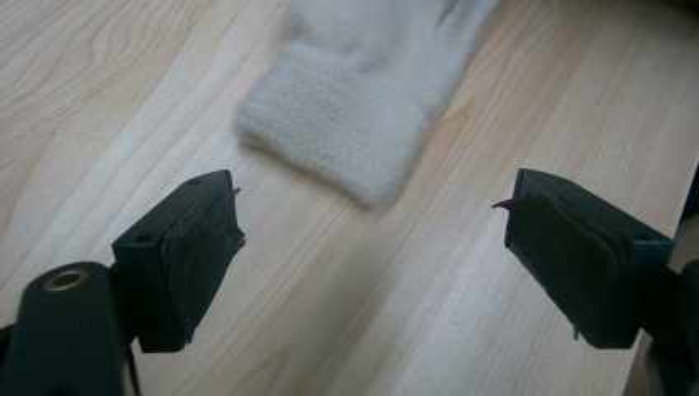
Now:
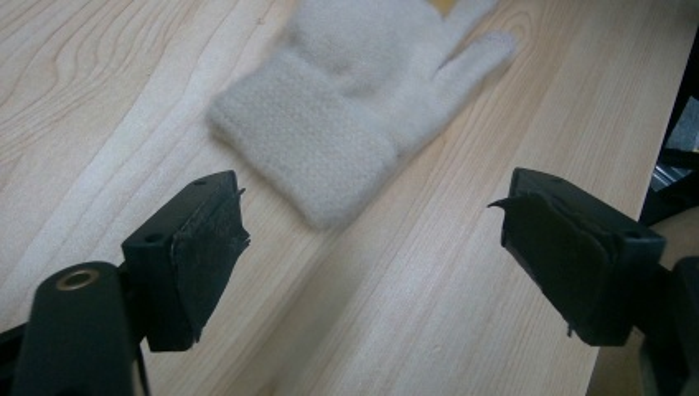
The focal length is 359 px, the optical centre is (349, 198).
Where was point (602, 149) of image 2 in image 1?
[640, 126]
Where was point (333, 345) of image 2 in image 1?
[348, 316]
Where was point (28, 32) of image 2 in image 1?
[70, 18]
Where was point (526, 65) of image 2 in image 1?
[554, 41]
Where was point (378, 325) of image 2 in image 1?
[394, 299]
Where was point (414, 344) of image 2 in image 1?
[432, 319]
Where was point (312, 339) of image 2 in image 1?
[326, 308]
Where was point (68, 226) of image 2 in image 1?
[96, 192]
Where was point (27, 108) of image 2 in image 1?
[65, 85]
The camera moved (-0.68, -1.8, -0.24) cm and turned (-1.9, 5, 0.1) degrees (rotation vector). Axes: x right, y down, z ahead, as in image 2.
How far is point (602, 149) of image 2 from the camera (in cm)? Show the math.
In image 1: (640, 126)
Lens distortion: small
With the camera's turn undone = (640, 126) rotated by (1.9, -5, -0.1) degrees = (593, 118)
Shift in y = 118 - 149 = -31 px
Pixels from centre = 118 - 198 = -80 px
Depth = (focal length * move down - pixels from centre * move ahead) / shift = (359 * (-1.8) - (-80) * (-0.24)) / (-31) = (-646.2 - 19.2) / (-31) = -665.4 / (-31) = 21.5 cm
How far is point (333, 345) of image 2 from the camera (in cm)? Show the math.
In image 1: (348, 316)
Lens distortion: small
With the camera's turn undone = (348, 316) rotated by (1.9, -5, -0.1) degrees = (317, 303)
Shift in y = 303 - 345 = -42 px
Pixels from centre = 303 - 198 = 105 px
Depth = (focal length * move down - pixels from centre * move ahead) / shift = (359 * (-1.8) - 105 * (-0.24)) / (-42) = (-646.2 - (-25.2)) / (-42) = -621 / (-42) = 14.8 cm
